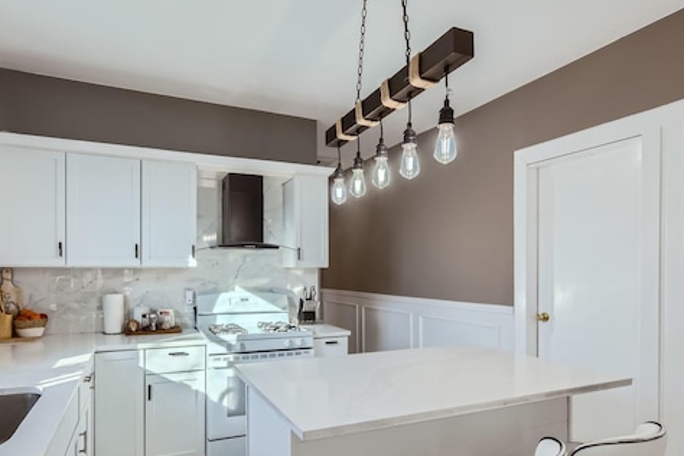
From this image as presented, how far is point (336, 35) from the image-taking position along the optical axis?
8.34 feet

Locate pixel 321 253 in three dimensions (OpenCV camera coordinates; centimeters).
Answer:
(-20, 23, 356)

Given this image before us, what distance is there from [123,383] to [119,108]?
2.03m

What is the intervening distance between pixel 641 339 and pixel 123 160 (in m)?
3.43

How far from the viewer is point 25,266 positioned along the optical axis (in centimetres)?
247

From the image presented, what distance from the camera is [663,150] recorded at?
8.03 feet

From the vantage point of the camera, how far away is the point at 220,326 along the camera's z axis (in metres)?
3.09

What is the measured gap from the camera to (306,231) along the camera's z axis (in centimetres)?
351

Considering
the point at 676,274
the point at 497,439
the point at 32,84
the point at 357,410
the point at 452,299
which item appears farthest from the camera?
the point at 452,299

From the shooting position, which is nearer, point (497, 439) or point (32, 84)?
point (497, 439)

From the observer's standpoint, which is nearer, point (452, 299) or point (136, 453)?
point (136, 453)

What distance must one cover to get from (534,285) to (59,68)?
366 centimetres

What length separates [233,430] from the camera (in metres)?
2.67

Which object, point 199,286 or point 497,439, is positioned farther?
point 199,286

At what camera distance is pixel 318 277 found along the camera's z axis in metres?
3.80

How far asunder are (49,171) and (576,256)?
3.53 m

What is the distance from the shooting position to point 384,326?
446cm

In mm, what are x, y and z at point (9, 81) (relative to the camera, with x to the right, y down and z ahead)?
(-2325, -1016, 2765)

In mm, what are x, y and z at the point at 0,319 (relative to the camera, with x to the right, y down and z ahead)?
(-2195, 588, 2421)

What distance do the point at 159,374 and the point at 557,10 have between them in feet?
10.2

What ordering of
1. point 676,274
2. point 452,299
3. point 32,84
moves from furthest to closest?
1. point 452,299
2. point 32,84
3. point 676,274

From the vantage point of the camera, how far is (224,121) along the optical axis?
11.5ft

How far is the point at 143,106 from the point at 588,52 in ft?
10.2
